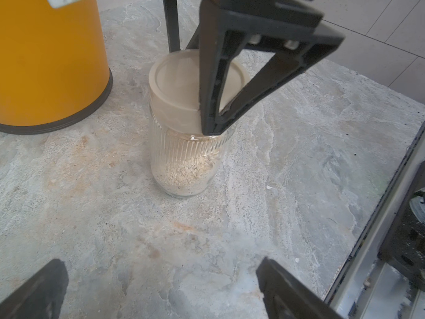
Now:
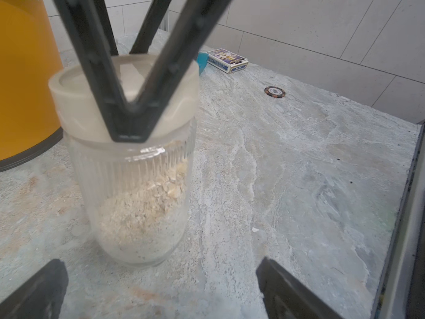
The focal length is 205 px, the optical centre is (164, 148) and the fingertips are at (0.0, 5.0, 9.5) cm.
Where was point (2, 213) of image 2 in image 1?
[66, 163]
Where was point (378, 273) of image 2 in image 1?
[363, 224]
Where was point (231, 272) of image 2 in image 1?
[248, 216]
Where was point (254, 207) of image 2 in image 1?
[269, 170]
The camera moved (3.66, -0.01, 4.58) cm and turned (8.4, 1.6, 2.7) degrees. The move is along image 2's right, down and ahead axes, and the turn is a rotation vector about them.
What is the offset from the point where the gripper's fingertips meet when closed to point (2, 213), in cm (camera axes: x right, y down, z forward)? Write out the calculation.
In image 1: (66, 163)
Lens distortion: small
Without the rotation = (66, 163) rotated by (-8.4, -1.6, -2.7) degrees = (58, 199)
Disparity in x = 58 − 2 = 56 px
Pixels from centre = 58 − 164 = -106 px
Depth = (focal length × move right − pixels from centre × move ahead) / disparity = (205 × 3.66 − (-106) × 4.58) / 56 = (750.3 − (-485.48)) / 56 = 1235.78 / 56 = 22.1 cm
Right of the camera ≈ -17.3 cm
Down from the camera ≈ 6.6 cm
Offset = (right, down, depth) − fingertips = (-17.3, 6.6, 22.1) − (0.0, 5.0, 9.5) = (-17.3, 1.6, 12.6) cm
Is that point where the fingertips would close? no
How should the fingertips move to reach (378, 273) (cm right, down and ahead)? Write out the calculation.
In image 1: (363, 224)
Lens distortion: small
Without the rotation = (363, 224) rotated by (-8.4, -1.6, -2.7) degrees = (369, 248)
Disparity in y = 248 − 273 = -25 px
Pixels from centre = 248 − 148 = 100 px
Depth = (focal length × move down − pixels from centre × move ahead) / disparity = (205 × (-0.01) − 100 × 4.58) / (-25) = (-2.05 − 458) / (-25) = -460.05 / (-25) = 18.4 cm
Right of the camera ≈ 19.3 cm
Down from the camera ≈ 10.5 cm
Offset = (right, down, depth) − fingertips = (19.3, 10.5, 18.4) − (0.0, 5.0, 9.5) = (19.3, 5.5, 8.9) cm
Is that point where the fingertips would close? no
